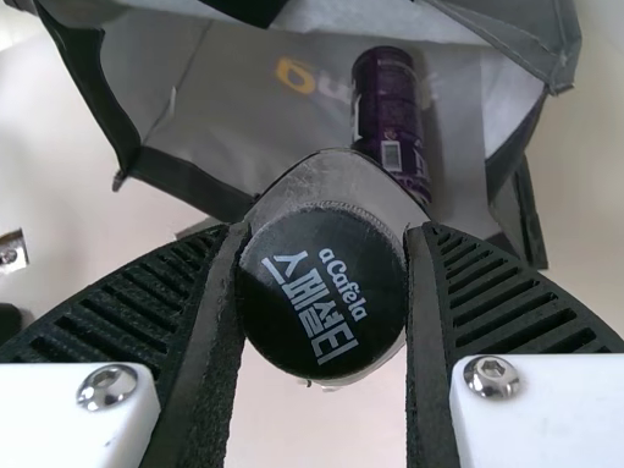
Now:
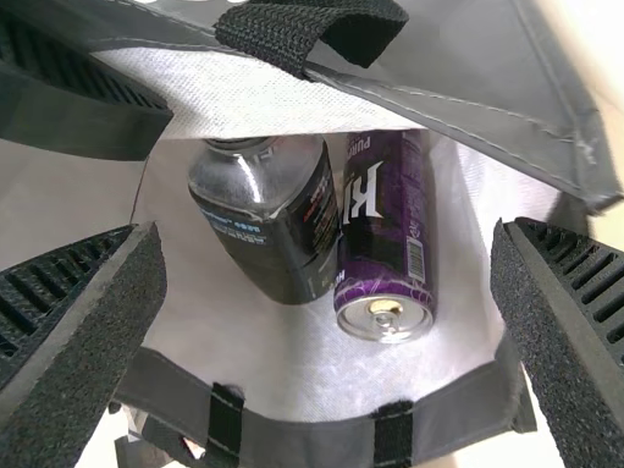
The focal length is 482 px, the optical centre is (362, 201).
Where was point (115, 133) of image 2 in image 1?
[256, 5]
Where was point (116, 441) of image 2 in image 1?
hidden
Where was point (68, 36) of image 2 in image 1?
out of view
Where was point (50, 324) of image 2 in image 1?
on the gripper
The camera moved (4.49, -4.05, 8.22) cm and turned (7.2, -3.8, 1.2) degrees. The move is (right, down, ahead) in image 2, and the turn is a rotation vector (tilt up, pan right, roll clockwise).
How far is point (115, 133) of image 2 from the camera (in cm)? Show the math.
In image 1: (256, 5)
Lens distortion: small
Corrected for the turn = (256, 5) rotated by (-7.2, 3.8, -1.2) degrees = (289, 76)
Disparity in x = 289 - 115 = 174 px
Pixels from centre = 289 - 362 = -73 px
Depth = (focal length · move right - pixels from centre · move ahead) / disparity = (482 · 4.49 - (-73) · 8.22) / 174 = (2164.18 - (-600.06)) / 174 = 2764.24 / 174 = 15.9 cm
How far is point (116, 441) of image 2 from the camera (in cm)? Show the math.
In image 1: hidden, so can't triangulate
Depth ≈ 30.3 cm
